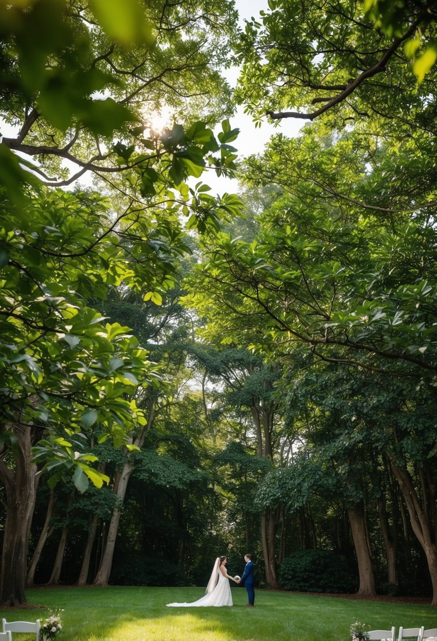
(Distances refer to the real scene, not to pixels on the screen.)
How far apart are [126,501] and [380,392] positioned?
14.7m

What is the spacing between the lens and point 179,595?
14.8 metres

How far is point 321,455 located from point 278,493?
7.16ft

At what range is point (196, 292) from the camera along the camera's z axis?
16.6 feet

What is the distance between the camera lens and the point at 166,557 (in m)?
22.4

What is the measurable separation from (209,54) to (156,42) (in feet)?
4.27

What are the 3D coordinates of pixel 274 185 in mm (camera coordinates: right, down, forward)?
(2471, -5980, 21062)

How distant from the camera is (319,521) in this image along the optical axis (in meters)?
22.7

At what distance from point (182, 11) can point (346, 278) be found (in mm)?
4198

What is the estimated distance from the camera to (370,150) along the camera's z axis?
296 inches

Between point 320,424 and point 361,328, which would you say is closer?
point 361,328

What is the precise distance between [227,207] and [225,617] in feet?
32.3

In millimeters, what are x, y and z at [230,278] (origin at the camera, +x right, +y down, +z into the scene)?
(114, -395, 4492)

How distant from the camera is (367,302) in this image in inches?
150

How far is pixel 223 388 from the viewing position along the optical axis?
23.7m

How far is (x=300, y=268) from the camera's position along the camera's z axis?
176 inches

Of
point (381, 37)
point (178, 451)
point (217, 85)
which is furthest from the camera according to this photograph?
point (178, 451)

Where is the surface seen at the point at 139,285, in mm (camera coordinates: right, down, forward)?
(-563, -250, 3391)

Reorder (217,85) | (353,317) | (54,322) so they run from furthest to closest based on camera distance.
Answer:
(217,85)
(353,317)
(54,322)

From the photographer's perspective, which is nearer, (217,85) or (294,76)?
(294,76)

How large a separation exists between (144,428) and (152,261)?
660 inches

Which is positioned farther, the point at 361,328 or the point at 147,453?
the point at 147,453

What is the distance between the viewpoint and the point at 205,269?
14.2 ft
